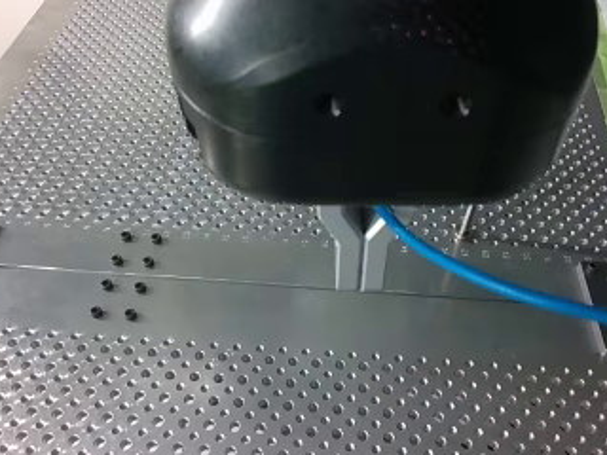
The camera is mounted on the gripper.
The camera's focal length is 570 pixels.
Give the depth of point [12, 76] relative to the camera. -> 76 cm
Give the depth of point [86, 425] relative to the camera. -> 45 cm
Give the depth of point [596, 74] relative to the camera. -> 78 cm
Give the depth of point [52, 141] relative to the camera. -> 68 cm
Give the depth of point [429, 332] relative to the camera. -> 50 cm
